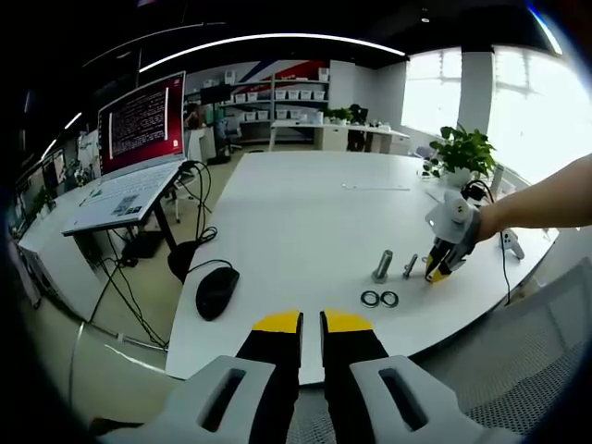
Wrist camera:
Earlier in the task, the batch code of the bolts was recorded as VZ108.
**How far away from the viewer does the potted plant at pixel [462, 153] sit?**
0.73 meters

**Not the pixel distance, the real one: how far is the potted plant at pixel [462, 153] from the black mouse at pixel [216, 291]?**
1.17 meters

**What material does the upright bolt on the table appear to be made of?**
Metal

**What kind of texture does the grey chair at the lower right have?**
Mesh

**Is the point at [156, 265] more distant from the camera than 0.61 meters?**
Yep

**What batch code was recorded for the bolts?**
VZ108

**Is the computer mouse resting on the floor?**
No, it is on the table.

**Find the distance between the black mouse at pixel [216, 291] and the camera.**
0.29 meters

